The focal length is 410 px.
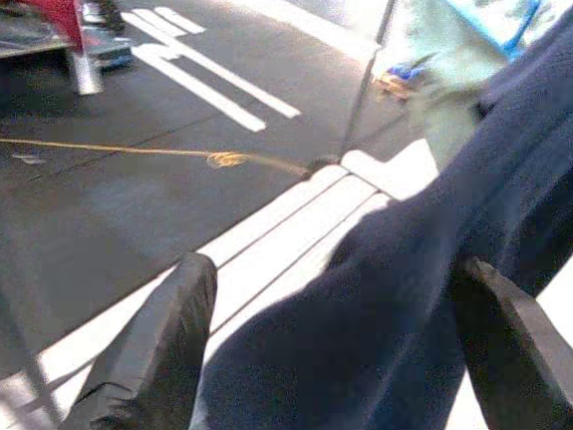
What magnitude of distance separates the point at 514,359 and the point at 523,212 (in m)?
0.040

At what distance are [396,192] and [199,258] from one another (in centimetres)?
129.6

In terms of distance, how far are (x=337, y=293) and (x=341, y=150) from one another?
1.385 metres

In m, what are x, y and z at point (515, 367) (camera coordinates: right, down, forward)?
(0.042, 0.028, 0.072)

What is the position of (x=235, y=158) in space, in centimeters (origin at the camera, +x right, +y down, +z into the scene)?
(-15.8, -17.6, 126.7)

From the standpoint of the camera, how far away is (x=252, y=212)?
1.115 meters

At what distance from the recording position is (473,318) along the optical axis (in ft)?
0.287

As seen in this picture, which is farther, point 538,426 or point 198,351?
point 198,351

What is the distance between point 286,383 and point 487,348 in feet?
0.162

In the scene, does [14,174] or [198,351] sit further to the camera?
[14,174]

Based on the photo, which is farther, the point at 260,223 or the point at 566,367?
the point at 260,223

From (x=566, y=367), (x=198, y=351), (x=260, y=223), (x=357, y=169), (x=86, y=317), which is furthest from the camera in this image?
(x=357, y=169)

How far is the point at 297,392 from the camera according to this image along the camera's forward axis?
4.03 inches

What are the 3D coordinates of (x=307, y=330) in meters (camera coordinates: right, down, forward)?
(0.005, 0.029, 0.098)

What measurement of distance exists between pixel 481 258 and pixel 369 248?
3.2 cm

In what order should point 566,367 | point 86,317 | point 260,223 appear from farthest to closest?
point 260,223
point 86,317
point 566,367

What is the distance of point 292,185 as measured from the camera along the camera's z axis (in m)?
1.239

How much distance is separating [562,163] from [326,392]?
8.3 centimetres

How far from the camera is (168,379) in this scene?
71 mm

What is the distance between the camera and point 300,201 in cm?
119.7

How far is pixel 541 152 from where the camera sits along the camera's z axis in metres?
0.093

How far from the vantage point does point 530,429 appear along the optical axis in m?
0.066

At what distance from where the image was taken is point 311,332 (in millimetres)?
98
